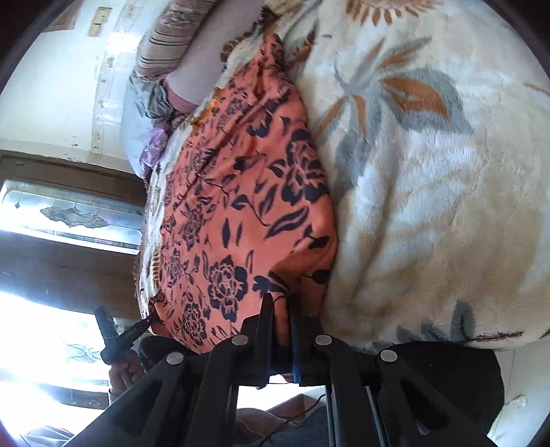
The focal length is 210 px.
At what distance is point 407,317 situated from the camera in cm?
9.9

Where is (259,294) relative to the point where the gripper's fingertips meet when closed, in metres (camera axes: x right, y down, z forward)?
(-0.018, 0.010, 0.051)

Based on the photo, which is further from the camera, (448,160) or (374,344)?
(374,344)

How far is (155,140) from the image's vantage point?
690mm

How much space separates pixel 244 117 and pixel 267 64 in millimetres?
102

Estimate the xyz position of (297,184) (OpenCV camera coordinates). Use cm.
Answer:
(1.5, -4.5, 16.1)

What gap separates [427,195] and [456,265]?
4.0 centimetres

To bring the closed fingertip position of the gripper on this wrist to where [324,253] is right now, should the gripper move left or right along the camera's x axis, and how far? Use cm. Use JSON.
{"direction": "right", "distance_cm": 2.8}

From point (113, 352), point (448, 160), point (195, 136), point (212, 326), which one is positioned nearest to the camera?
point (448, 160)

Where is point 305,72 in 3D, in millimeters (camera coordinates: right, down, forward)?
(31, -202, 192)

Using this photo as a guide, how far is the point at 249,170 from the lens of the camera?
0.215 m

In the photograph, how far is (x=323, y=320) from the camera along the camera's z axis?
0.456ft

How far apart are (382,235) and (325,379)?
8.4cm

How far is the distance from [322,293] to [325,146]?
11.1 cm

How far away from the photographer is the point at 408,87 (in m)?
0.095

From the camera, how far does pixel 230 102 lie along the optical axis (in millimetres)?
309

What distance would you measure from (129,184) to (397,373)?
1.660m

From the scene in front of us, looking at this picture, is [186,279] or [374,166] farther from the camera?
[186,279]

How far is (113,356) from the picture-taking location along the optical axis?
27.8 centimetres

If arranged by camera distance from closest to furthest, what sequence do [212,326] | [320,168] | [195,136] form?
[320,168]
[212,326]
[195,136]

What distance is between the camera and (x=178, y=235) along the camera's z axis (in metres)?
0.372

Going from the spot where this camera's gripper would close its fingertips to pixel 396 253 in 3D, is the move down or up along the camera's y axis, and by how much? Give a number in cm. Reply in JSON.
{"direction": "up", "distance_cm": 3.0}

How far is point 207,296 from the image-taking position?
0.822 ft

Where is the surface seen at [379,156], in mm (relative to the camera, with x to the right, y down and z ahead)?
(63, -53, 114)

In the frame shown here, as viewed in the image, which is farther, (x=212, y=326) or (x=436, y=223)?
(x=212, y=326)

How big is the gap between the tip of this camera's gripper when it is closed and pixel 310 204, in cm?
6.8

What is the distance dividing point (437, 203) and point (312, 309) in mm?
103
